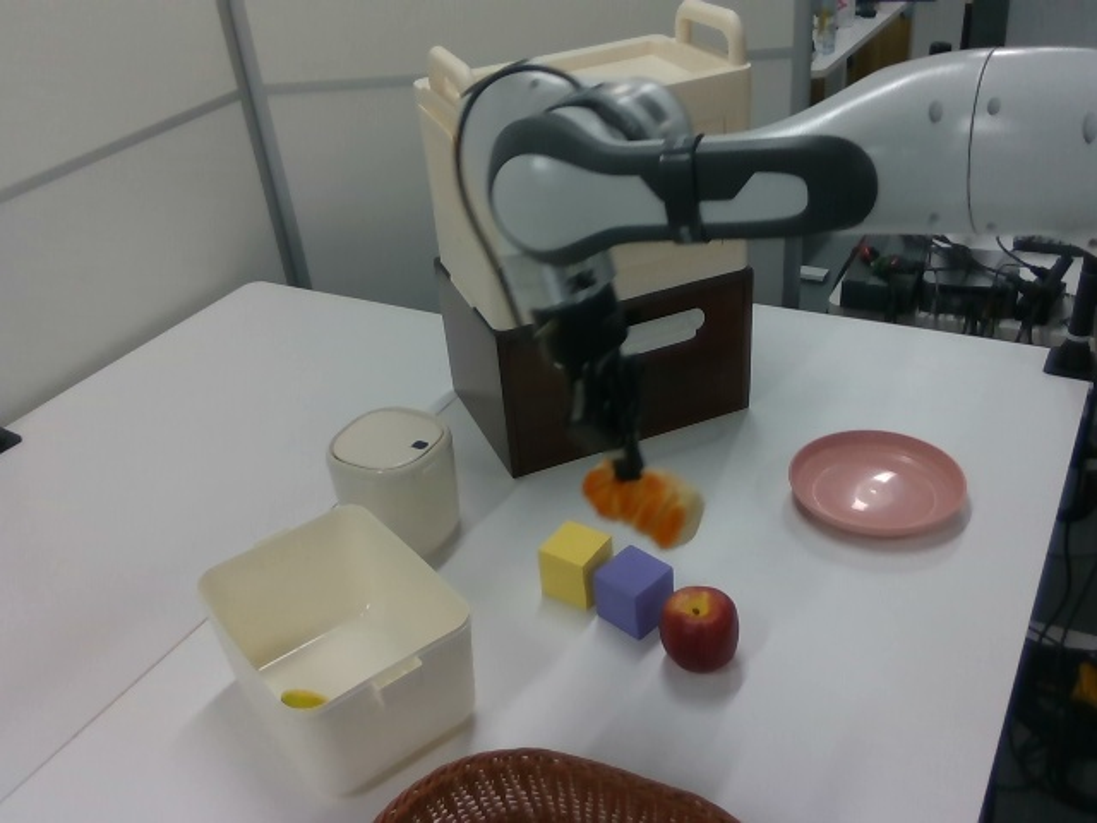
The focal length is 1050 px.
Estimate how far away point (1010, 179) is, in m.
0.594
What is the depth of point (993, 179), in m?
0.599
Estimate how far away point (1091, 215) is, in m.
0.595
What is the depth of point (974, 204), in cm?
61.5
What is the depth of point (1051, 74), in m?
0.582
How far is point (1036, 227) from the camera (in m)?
0.618
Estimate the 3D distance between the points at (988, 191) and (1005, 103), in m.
0.049
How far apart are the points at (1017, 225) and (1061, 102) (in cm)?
7.6
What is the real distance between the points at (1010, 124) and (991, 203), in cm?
4.6
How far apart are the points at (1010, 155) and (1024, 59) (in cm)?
5.8
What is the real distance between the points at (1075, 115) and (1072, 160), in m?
0.024
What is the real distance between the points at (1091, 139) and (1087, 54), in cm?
5.6
